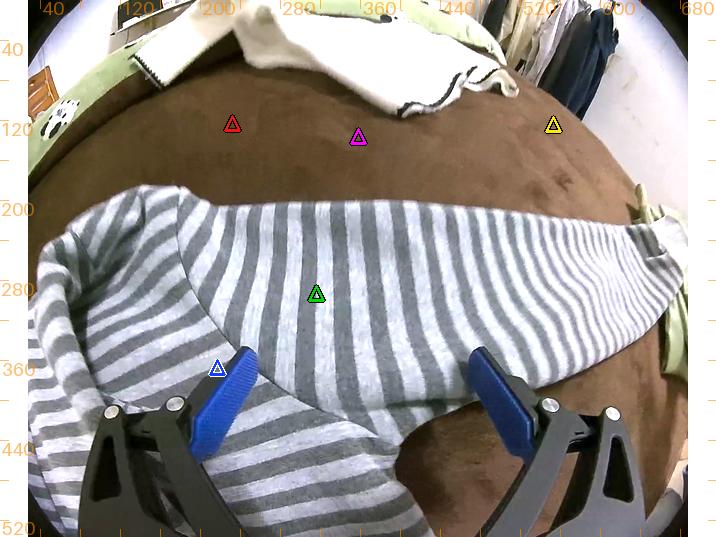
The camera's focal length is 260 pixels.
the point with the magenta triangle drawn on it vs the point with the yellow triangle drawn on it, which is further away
The point with the yellow triangle drawn on it
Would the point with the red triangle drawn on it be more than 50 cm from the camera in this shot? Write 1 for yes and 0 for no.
0
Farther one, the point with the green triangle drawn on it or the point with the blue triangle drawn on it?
The point with the green triangle drawn on it
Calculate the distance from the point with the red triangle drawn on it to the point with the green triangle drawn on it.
Approx. 22.9 cm
